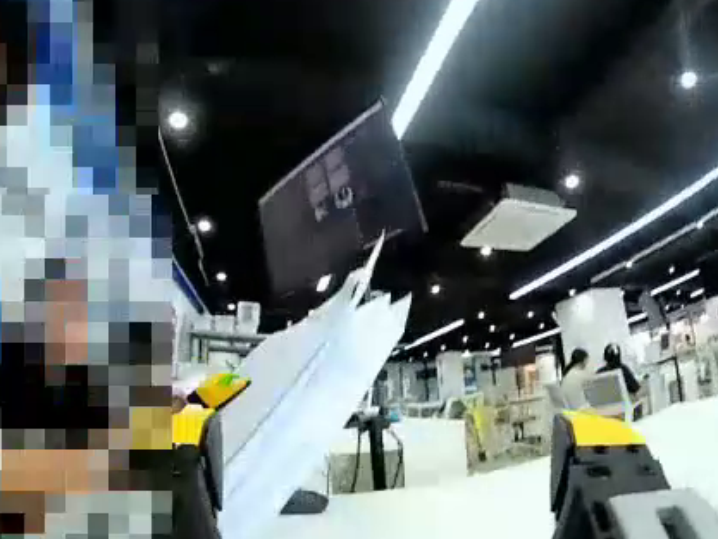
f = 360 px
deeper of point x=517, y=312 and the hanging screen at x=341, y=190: Point x=517, y=312.
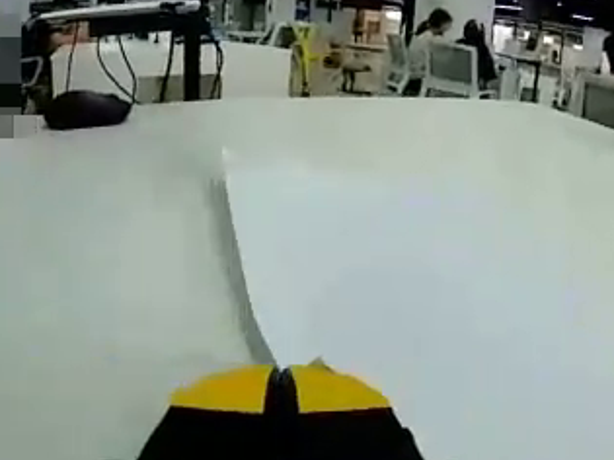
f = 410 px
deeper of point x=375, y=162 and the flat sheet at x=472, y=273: Point x=375, y=162.
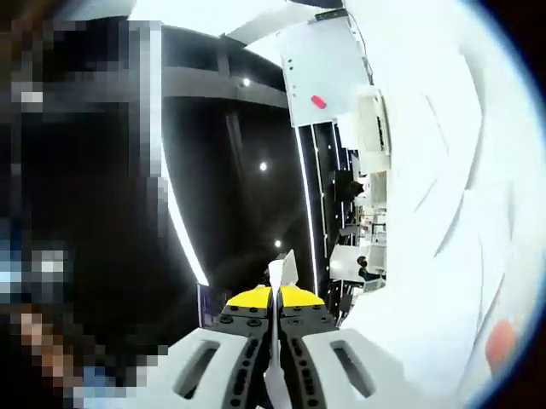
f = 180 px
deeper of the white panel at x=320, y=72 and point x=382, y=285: Point x=382, y=285.
